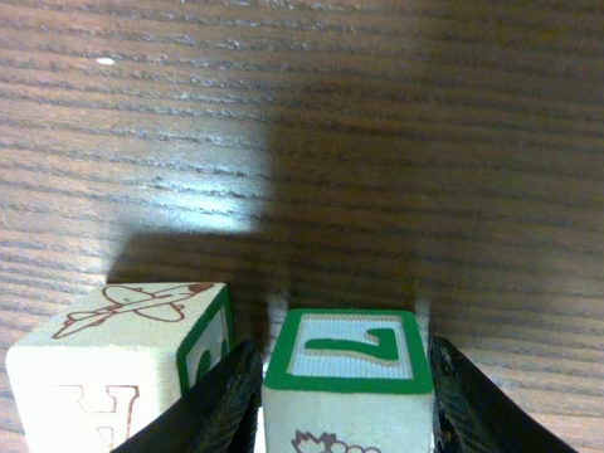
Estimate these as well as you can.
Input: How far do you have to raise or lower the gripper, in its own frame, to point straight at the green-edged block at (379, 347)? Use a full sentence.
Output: To bring the jaws onto the green-edged block at (379, 347) vertically in the wrist view, the gripper should travel 15 mm up.
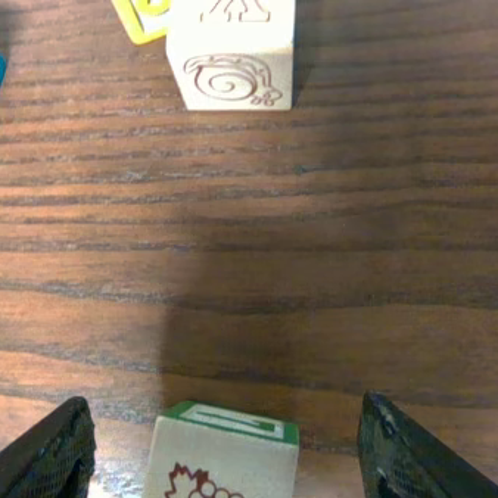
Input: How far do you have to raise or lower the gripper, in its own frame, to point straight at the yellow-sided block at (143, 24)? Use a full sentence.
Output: To bring the jaws onto the yellow-sided block at (143, 24) vertically in the wrist view, the gripper should travel 77 mm up.
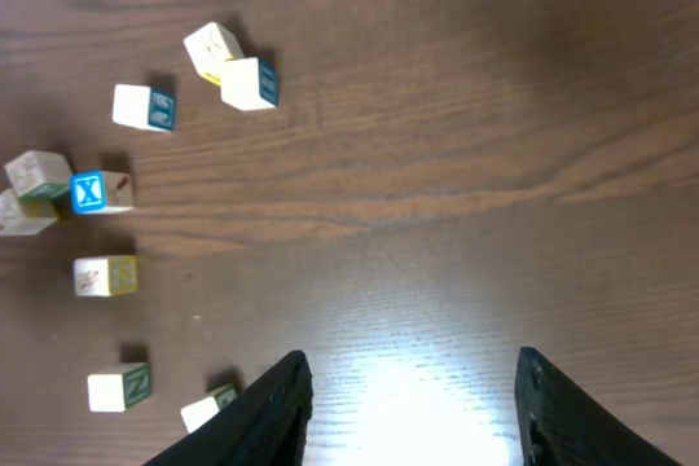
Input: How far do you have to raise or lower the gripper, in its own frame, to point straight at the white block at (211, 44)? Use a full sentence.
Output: To bring the jaws onto the white block at (211, 44) vertically in the wrist view, the gripper should travel 69 mm up.
